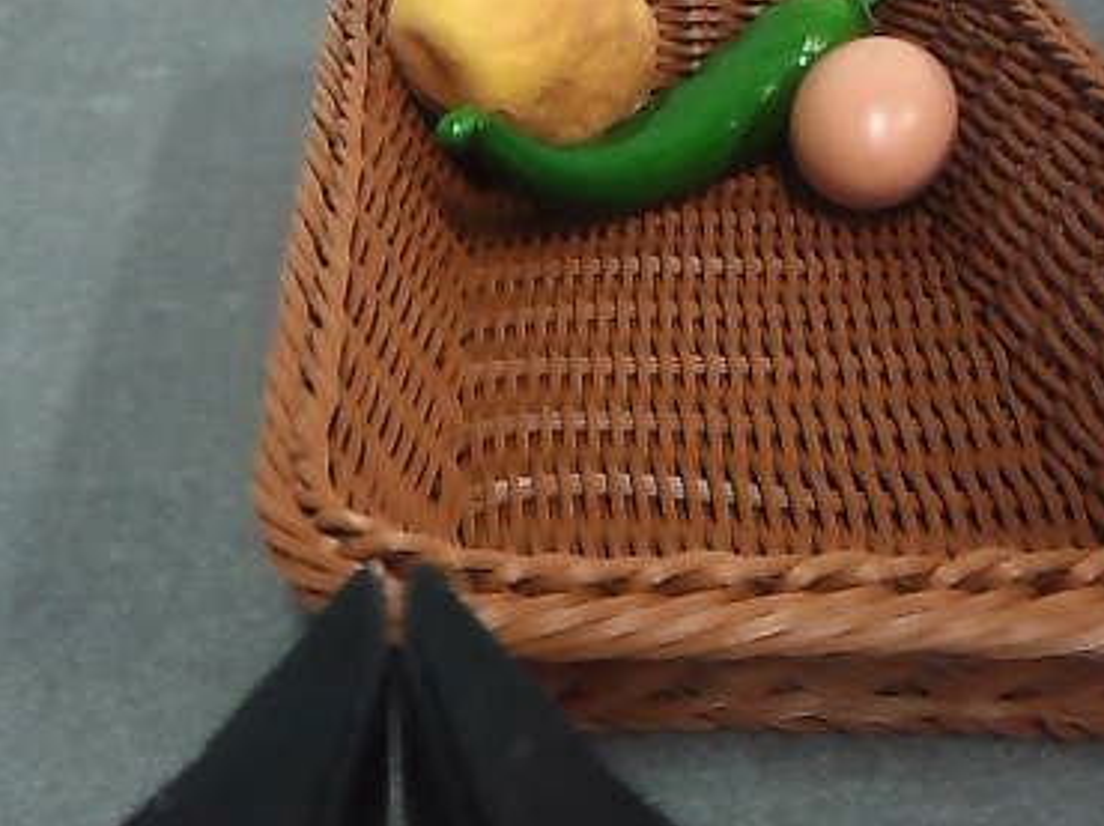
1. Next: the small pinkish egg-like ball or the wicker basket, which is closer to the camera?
wicker basket
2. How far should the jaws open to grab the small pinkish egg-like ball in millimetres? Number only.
47
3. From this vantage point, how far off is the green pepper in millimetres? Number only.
379
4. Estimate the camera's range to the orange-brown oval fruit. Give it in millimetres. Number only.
348
